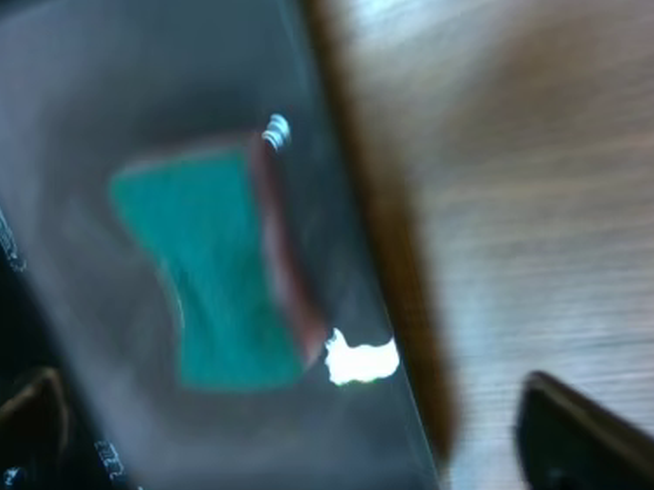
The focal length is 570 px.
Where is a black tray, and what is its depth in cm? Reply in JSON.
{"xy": [112, 47], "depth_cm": 21.6}
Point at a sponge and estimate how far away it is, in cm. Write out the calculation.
Pixel: (194, 196)
Edges: (185, 150), (256, 389)
Span in pixels = √((256 − 185)² + (389 − 150)²) = 249 px
True span ≈ 9.9 cm
Distance = focal length × true span / span in pixels = 570 × 9.9 / 249 = 22.7 cm
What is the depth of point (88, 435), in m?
0.287
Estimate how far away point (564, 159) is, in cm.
18.4
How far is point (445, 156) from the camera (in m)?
0.196
